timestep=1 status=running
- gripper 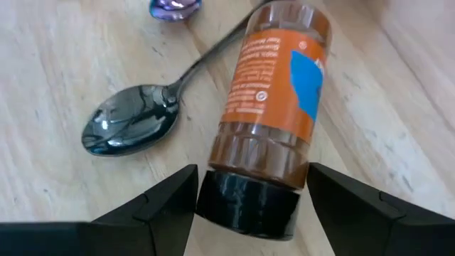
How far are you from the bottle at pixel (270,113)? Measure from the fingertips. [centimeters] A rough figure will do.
3 cm

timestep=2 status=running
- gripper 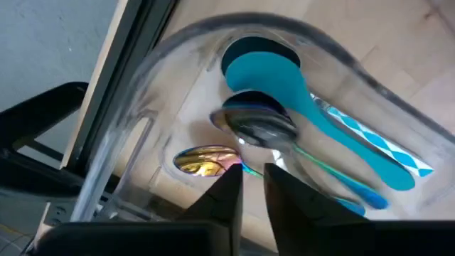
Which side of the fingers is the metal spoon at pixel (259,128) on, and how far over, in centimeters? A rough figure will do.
1 cm to the right

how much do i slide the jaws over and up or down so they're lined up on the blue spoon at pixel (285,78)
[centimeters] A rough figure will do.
2 cm to the right, 4 cm up

